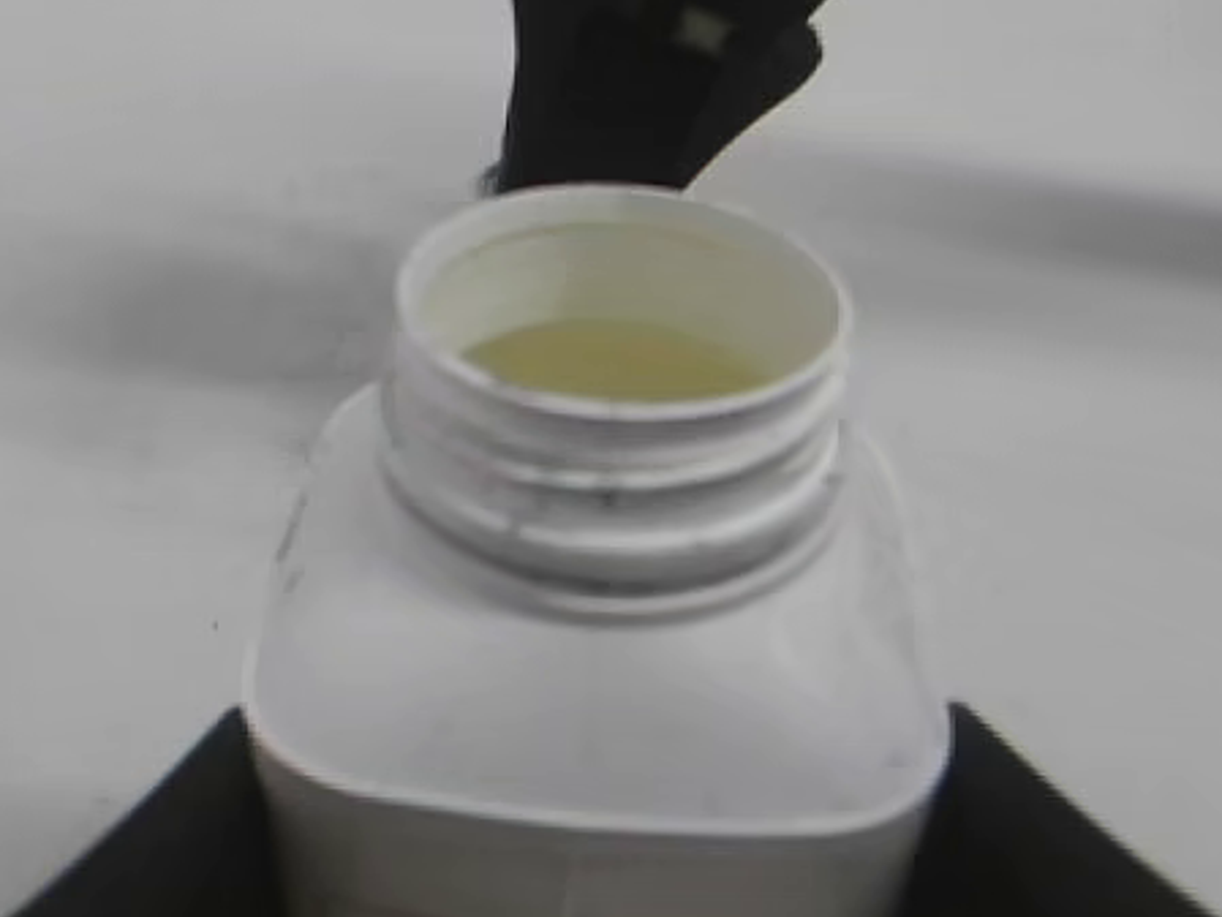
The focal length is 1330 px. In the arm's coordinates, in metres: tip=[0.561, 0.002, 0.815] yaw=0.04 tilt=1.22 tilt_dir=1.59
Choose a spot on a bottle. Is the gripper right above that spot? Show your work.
Bottle: pixel (594, 708)
Going straight down, the gripper lands at: (596, 813)
Offset right in the picture ≈ -0.002 m
Offset up in the picture ≈ -0.009 m (measured in the arm's xy plane; from this camera angle, the point appears above the landing spot)
Picture right, in the arm's axes = (cos(yaw), sin(yaw)) = (cos(0.04), sin(0.04)) = (0.999, 0.040)
Picture up, in the arm's axes = (-sin(yaw), cos(yaw)) = (-0.040, 0.999)
Move = offset right * picture right + offset up * picture up = -0.002 * (0.999, 0.040) + (-0.009) * (-0.040, 0.999) = (-0.002, -0.009) m
Goal = tip + move = (0.561, 0.002) + (-0.002, -0.009) = (0.559, -0.007) m
Distance to move = sqrt((-0.002)^2 + (-0.009)^2) = 0.009 m
Lined up (within 0.02 m)? 0.009 < 0.02, so yes
